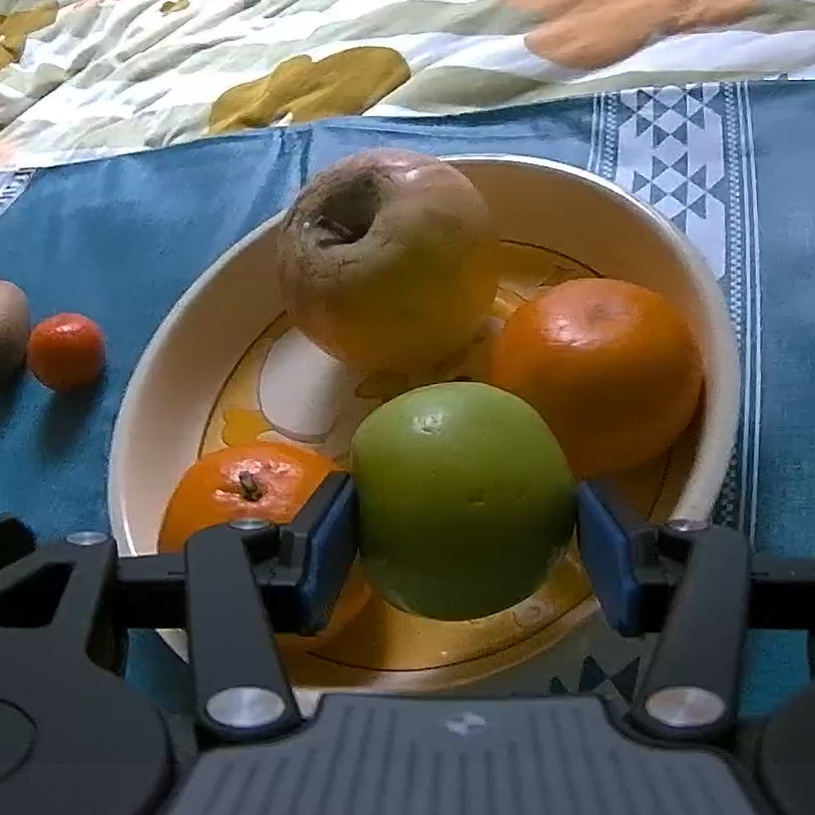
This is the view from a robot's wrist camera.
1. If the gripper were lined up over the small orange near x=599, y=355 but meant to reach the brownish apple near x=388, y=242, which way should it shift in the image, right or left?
left
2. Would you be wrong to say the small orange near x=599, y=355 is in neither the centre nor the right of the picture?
yes
